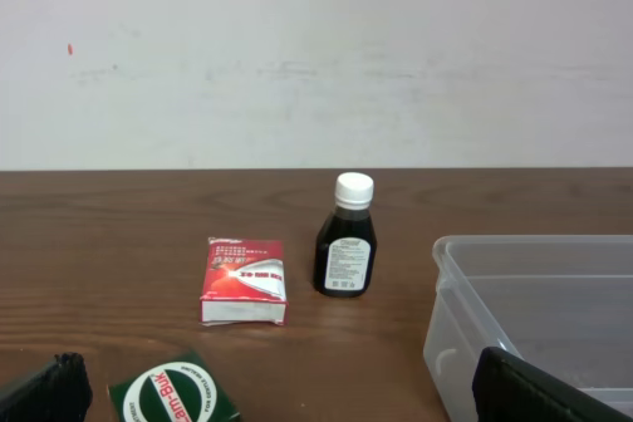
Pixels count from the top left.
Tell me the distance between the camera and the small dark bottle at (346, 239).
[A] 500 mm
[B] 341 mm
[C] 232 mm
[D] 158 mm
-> B
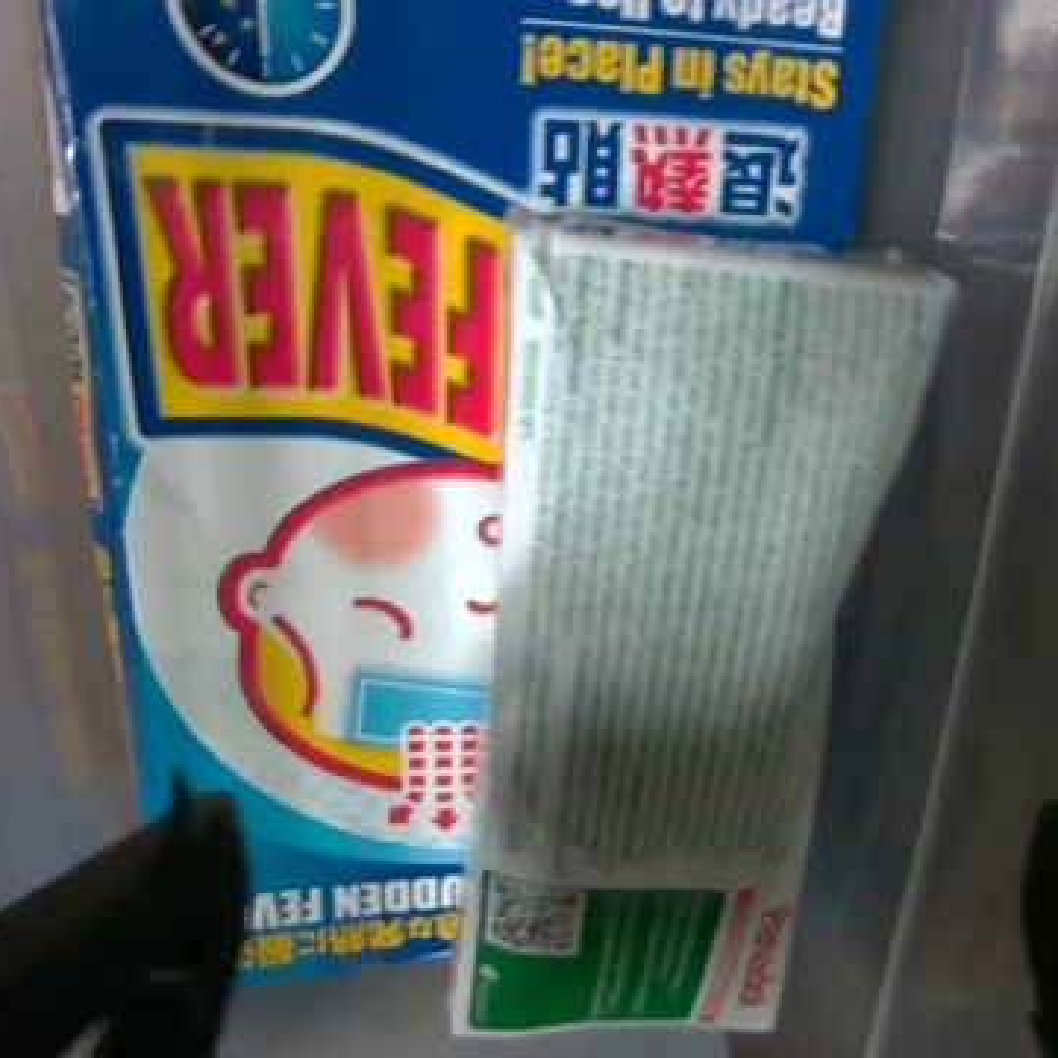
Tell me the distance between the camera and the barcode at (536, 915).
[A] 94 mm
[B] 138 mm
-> B
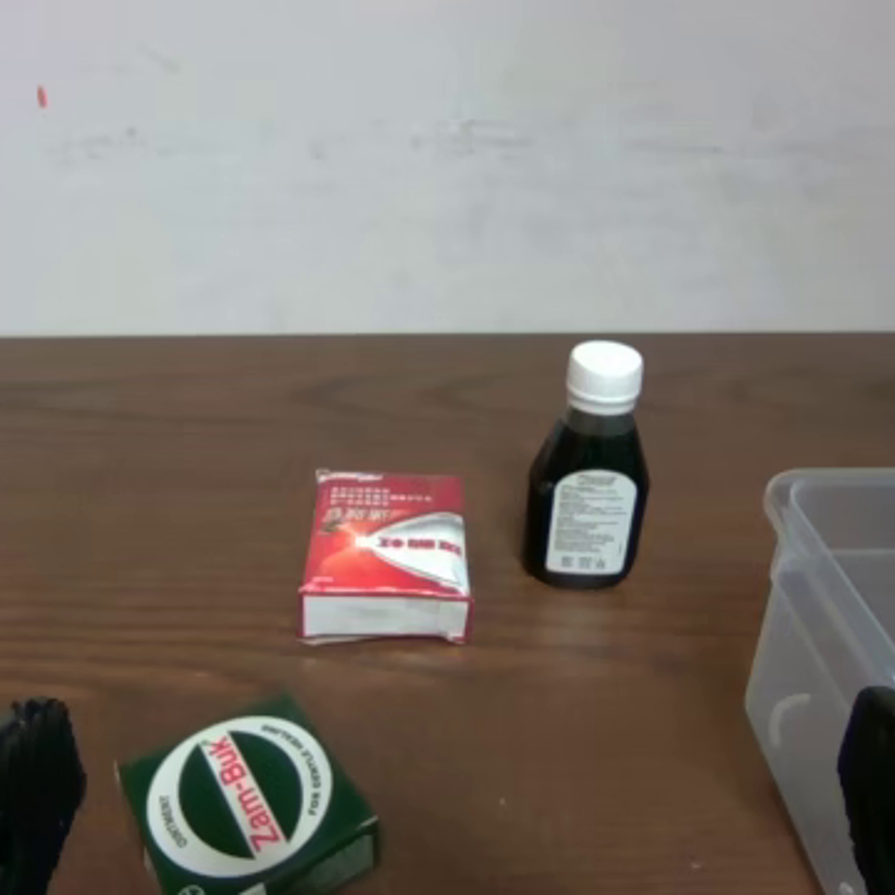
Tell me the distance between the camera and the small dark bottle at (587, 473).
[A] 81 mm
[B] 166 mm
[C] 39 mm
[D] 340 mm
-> D
